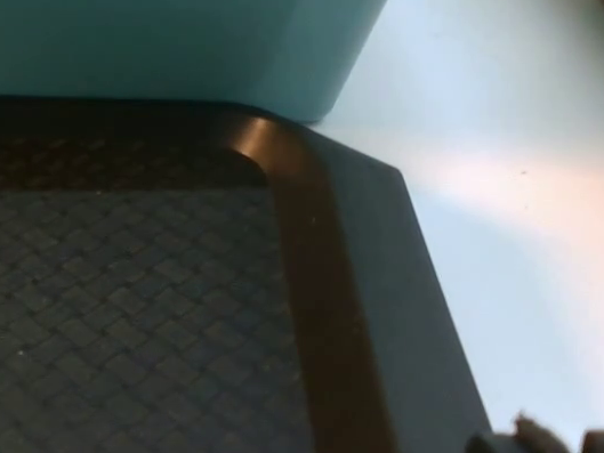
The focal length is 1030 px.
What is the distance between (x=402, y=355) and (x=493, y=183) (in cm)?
13.6

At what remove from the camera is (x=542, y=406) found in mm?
329

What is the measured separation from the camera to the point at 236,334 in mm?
318

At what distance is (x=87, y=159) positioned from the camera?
14.96 inches

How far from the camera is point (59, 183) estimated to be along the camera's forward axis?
0.366 metres

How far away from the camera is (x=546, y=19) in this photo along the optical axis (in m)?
0.540

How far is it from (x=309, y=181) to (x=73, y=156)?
88 millimetres

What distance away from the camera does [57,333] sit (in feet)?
1.005

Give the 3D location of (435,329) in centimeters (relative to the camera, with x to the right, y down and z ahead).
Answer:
(4.0, 3.1, 31.9)

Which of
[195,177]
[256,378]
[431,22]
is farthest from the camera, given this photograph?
[431,22]

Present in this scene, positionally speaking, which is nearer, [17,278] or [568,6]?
[17,278]

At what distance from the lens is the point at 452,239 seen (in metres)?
0.390

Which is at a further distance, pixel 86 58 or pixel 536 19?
pixel 536 19

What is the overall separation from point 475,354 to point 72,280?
13.2 cm

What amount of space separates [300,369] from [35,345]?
3.13 inches

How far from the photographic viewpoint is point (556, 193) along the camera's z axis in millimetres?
422

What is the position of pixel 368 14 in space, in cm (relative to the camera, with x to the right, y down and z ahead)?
(2.4, -7.9, 39.3)

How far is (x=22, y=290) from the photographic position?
12.54 inches

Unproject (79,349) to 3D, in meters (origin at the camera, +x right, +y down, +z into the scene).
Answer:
(-0.066, 0.037, 0.302)

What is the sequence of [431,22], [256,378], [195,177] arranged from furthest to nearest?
[431,22] → [195,177] → [256,378]

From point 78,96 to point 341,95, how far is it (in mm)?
118

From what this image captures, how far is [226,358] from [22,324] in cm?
6.3
